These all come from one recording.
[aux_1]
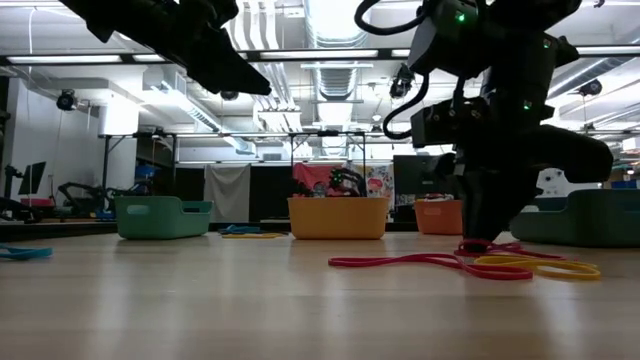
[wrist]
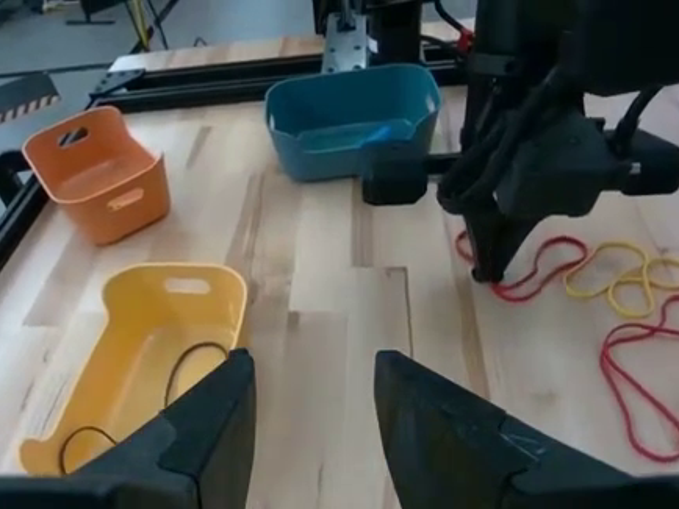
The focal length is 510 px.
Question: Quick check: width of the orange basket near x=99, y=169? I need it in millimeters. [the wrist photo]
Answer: It's about 110 millimetres across.

